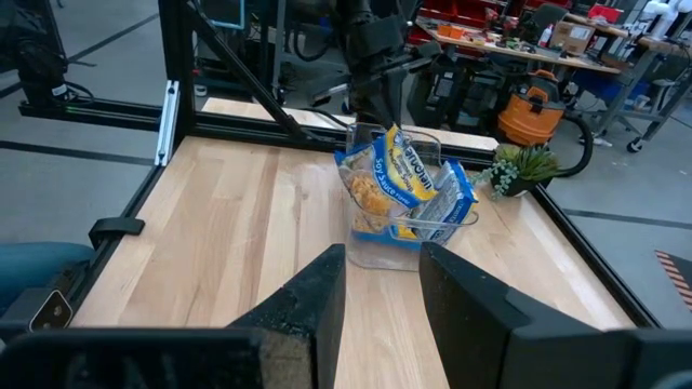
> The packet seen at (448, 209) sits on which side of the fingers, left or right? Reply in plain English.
With the gripper as reference, the packet seen at (448, 209) sits to the right.
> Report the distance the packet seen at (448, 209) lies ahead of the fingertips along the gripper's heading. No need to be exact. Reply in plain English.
To be level with the packet seen at (448, 209), the gripper must still advance 0.34 metres.
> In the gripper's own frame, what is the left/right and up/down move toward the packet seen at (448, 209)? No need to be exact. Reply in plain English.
To line the gripper up with the packet seen at (448, 209) in its own frame, it should move 0.12 metres to the right and 0.13 metres down.
